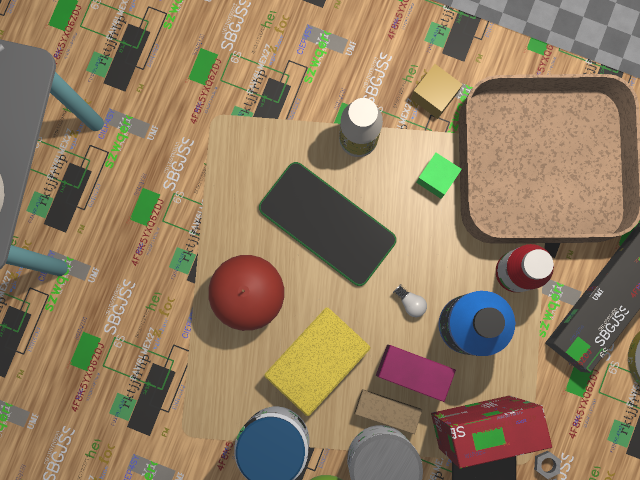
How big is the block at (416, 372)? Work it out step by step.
True span ≈ 7.8 cm
Endpoints: (381, 359), (449, 385)
Span in the image = √((449 − 381)² + (385 − 359)²) = 73 px
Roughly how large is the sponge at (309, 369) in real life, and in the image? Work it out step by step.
True span ≈ 10.2 cm
Endpoints: (286, 395), (349, 327)
Span in the image = √((349 − 286)² + (395 − 327)²) = 93 px
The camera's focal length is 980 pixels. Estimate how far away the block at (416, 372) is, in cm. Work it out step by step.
Distance = focal length × true span / span in the image = 980 × 7.8 / 73 = 104.7 cm
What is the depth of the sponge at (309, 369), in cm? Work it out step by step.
Distance = focal length × true span / span in the image = 980 × 10.2 / 93 = 107.5 cm
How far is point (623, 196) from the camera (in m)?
1.123
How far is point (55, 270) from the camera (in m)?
1.079
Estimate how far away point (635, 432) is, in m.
1.103
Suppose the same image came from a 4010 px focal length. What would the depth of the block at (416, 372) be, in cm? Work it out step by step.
Distance = focal length × true span / span in the image = 4010 × 7.8 / 73 = 428.5 cm
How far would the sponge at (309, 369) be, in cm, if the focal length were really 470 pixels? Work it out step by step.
Distance = focal length × true span / span in the image = 470 × 10.2 / 93 = 51.5 cm
